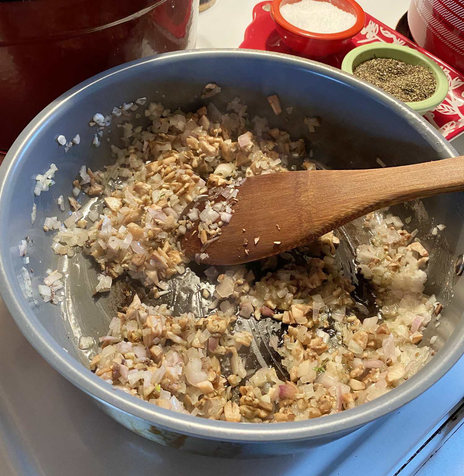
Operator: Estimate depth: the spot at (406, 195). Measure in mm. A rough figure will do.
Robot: 377 mm
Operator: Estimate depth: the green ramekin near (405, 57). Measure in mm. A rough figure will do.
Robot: 493 mm
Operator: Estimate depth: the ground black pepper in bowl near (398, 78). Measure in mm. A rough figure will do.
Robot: 480 mm
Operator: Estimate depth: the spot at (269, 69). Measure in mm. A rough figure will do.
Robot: 427 mm
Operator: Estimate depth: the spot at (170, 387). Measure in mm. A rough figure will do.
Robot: 374 mm
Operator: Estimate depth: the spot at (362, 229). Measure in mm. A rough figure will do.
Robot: 455 mm
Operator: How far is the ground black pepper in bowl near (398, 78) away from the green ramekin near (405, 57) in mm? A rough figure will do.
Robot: 26 mm
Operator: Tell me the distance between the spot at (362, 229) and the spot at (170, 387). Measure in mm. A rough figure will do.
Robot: 191 mm
